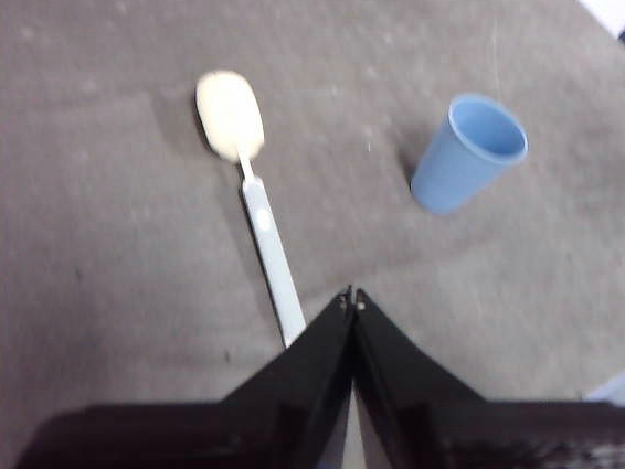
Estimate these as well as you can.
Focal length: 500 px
Input: Does the cup at pixel (449, 164) have a width larger than 2 in? Answer yes or no.
Output: Yes.
Input: For the log: distance between the cup at pixel (449, 164) and the handle at pixel (273, 258)? Answer in a sentence.
Output: I get 7.1 in.
Input: Before I go further, how long is the cup at pixel (449, 164)? Tell me briefly.
Output: About 4.7 in.
Input: I want to know how far the cup at pixel (449, 164) is from the camera. Tell me briefly.
Output: Close to 18.2 in.
